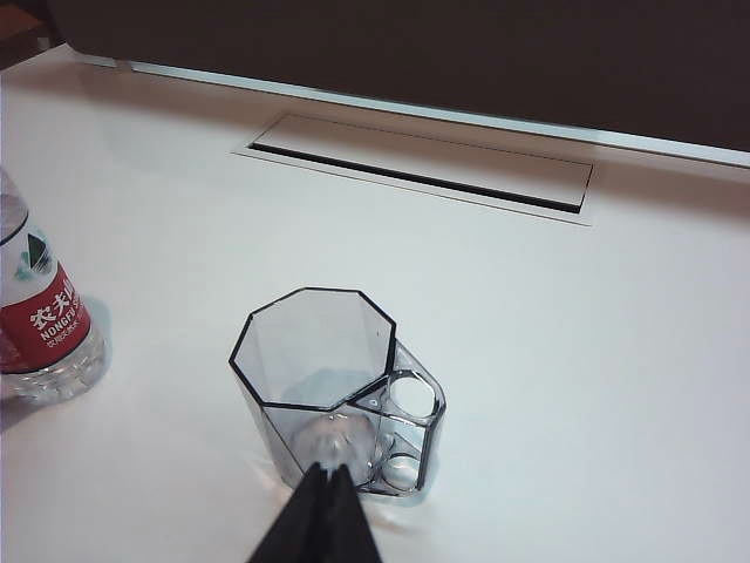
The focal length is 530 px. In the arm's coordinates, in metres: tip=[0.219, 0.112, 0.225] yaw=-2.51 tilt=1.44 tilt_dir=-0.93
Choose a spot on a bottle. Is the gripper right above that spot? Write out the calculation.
Bottle: at (53, 351)
Going straight down, the gripper lands: below the image
Offset right in the image ≈ -0.204 m
Offset up in the image ≈ 0.177 m
Image right, in the arm's axes = (cos(yaw), sin(yaw)) = (cos(-2.51), sin(-2.51)) = (-0.807, -0.590)
Image up, in the arm's axes = (-sin(yaw), cos(yaw)) = (0.590, -0.807)
Move = offset right × image right + offset up × image up = -0.204 × (-0.807, -0.590) + 0.177 × (0.590, -0.807) = (0.269, -0.022) m
New position = tip + move = (0.219, 0.112) + (0.269, -0.022) = (0.488, 0.090) m
Distance to move = √(0.269² + (-0.022)²) = 0.270 m
Lined up (within 0.02 m)? 0.270 ≥ 0.02, so no
